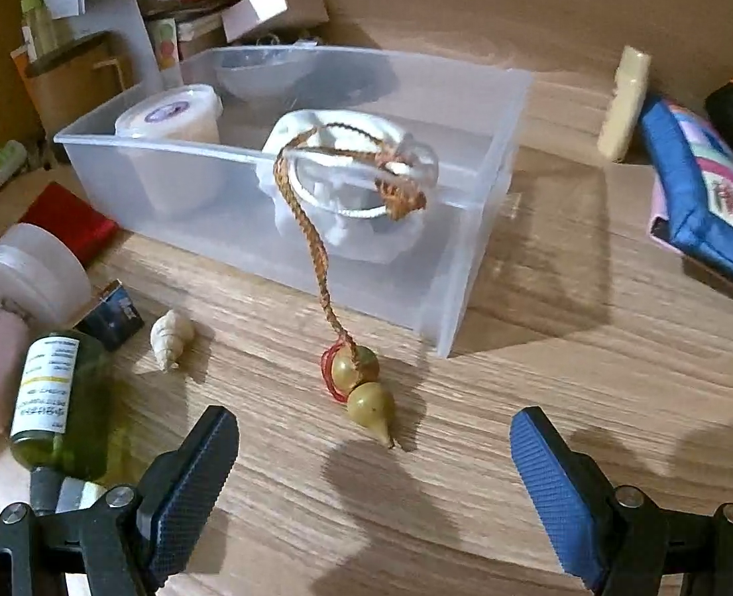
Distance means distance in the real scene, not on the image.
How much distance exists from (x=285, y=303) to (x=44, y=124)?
337mm

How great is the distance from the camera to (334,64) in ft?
0.837

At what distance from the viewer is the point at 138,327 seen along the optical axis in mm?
181

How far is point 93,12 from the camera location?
261mm

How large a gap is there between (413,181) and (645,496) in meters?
0.099

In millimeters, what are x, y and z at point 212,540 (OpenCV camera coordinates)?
(-55, 85, 119)

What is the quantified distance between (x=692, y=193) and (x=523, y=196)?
0.113 metres

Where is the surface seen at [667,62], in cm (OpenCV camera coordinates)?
(25.9, -20.6, 23.8)

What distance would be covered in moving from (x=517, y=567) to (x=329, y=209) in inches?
5.60

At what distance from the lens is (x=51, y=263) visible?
146 mm

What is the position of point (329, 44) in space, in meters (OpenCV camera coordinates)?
(-0.038, -0.256, 0.357)

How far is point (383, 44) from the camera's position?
0.339m

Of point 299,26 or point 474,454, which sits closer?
point 474,454

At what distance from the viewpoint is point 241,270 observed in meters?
0.207

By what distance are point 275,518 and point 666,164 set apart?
0.942ft

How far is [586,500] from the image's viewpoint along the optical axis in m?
0.067

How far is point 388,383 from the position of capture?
16.3 cm

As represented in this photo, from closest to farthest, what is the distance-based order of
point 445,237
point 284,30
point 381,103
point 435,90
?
point 445,237
point 435,90
point 381,103
point 284,30

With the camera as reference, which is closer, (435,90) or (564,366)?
(564,366)

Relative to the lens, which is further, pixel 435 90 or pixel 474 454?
pixel 435 90

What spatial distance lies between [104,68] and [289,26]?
0.579 ft

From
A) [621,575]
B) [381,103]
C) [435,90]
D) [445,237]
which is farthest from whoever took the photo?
[381,103]

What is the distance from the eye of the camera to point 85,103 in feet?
0.915
